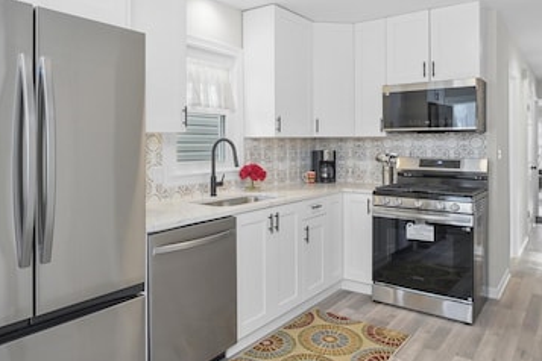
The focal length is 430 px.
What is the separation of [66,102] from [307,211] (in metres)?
2.12

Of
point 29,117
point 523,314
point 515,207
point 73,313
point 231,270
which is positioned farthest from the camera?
point 515,207

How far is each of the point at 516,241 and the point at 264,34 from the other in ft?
12.6

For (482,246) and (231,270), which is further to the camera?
(482,246)

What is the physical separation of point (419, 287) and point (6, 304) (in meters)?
2.80

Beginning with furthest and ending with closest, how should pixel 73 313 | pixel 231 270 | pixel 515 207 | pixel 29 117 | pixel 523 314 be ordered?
1. pixel 515 207
2. pixel 523 314
3. pixel 231 270
4. pixel 73 313
5. pixel 29 117

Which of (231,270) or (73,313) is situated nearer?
(73,313)

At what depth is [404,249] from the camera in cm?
340

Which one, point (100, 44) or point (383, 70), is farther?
point (383, 70)

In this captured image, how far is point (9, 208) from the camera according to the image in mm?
1454

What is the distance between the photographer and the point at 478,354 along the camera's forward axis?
2.77 m

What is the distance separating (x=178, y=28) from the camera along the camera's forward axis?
2.51 m

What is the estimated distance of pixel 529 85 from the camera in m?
6.11

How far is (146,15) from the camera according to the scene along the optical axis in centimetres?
234

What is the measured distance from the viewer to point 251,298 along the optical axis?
2825 millimetres

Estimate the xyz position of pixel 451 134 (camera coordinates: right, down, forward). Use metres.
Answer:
(1.60, -0.42, 3.77)

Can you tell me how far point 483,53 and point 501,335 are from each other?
209cm

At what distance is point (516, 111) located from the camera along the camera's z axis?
4.97 metres

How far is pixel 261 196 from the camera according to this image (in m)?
3.31

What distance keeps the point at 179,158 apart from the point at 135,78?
141 cm

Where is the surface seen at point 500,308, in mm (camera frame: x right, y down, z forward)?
(1804, 991, 3481)

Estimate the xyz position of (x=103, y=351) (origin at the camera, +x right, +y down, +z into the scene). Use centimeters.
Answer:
(-66, 67, 180)

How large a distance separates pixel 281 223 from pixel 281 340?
2.49 feet
